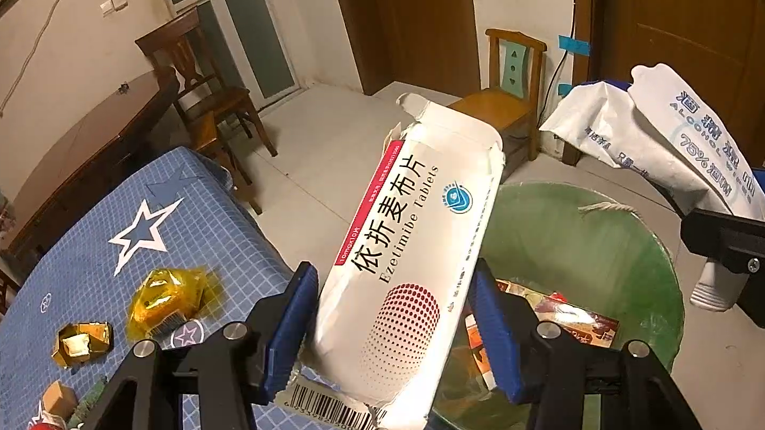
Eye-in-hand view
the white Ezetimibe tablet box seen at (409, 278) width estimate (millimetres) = 46
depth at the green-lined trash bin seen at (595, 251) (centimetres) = 27.1
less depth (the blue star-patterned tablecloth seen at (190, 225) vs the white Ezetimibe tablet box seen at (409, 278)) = white Ezetimibe tablet box
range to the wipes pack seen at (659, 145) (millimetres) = 94
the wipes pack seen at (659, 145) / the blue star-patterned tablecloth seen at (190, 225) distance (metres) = 0.430
